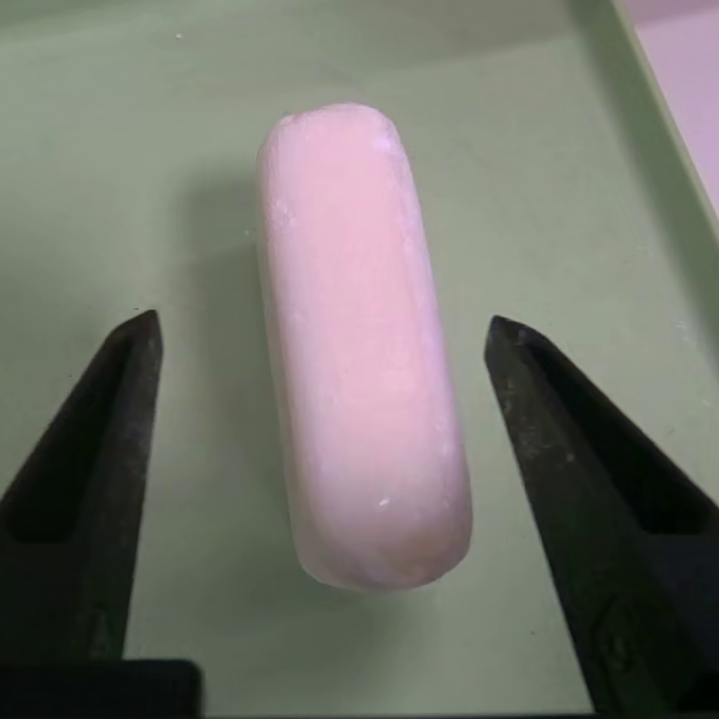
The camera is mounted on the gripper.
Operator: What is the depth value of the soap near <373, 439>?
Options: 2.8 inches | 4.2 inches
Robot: 4.2 inches
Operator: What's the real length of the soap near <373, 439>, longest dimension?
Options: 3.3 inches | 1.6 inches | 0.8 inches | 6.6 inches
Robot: 3.3 inches
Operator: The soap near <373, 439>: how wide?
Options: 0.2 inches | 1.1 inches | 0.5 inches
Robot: 1.1 inches
